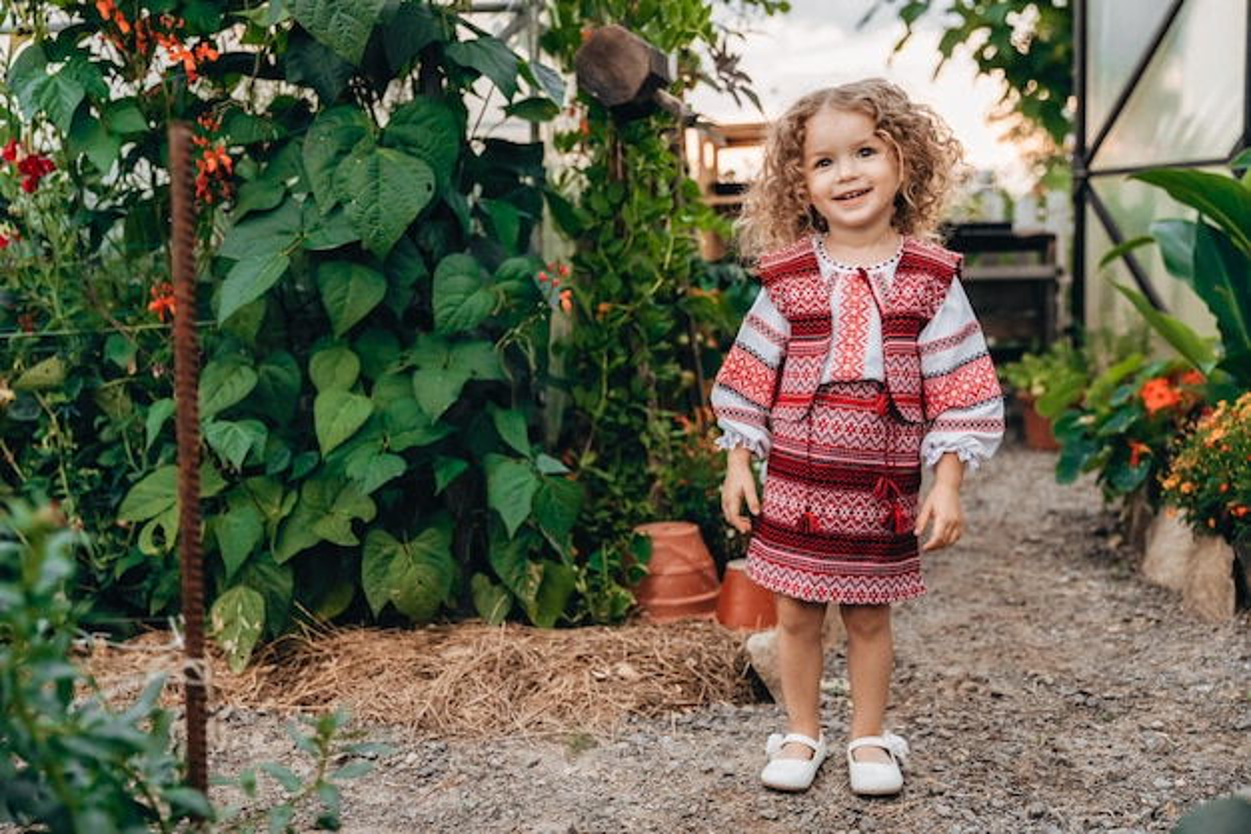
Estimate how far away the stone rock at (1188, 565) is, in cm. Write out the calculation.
Opposite edges: (1145, 541), (1236, 594)
True size ≈ 26.4 cm
Size in pixels = √((1236 - 1145)² + (594 - 541)²) = 105 px
Focal length ≈ 1270 px
Distance from the camera = focal length × true size / size in pixels = 1270 × 26.4 / 105 = 319.3 cm
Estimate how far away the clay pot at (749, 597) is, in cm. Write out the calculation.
Opposite edges: (744, 559), (744, 632)
True size ≈ 16.5 cm
Size in pixels = 632 - 559 = 73 px
Distance from the camera = focal length × true size / size in pixels = 1270 × 16.5 / 73 = 287.1 cm
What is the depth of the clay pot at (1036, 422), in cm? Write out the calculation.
Opposite edges: (1020, 391), (1045, 452)
True size ≈ 31.1 cm
Size in pixels = √((1045 - 1020)² + (452 - 391)²) = 66 px
Distance from the camera = focal length × true size / size in pixels = 1270 × 31.1 / 66 = 598.4 cm
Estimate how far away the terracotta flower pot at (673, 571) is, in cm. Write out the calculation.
Opposite edges: (677, 521), (677, 621)
True size ≈ 23.4 cm
Size in pixels = 621 - 521 = 100 px
Distance from the camera = focal length × true size / size in pixels = 1270 × 23.4 / 100 = 297.2 cm
